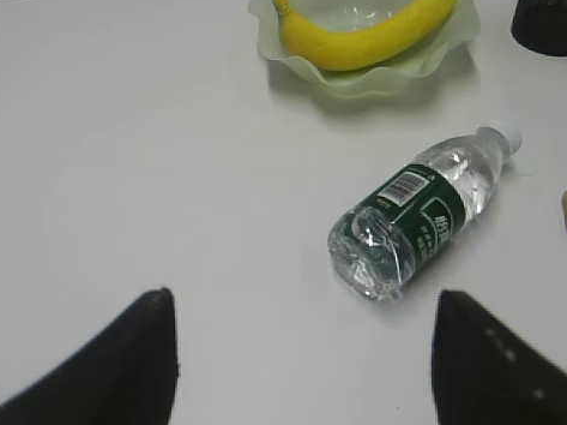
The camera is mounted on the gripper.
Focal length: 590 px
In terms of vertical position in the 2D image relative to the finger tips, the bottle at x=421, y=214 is further up.
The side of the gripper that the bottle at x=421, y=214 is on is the right.
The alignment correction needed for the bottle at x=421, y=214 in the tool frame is 80 millimeters right and 83 millimeters down.
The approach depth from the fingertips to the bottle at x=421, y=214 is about 243 millimeters.
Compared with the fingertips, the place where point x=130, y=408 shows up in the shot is lower.
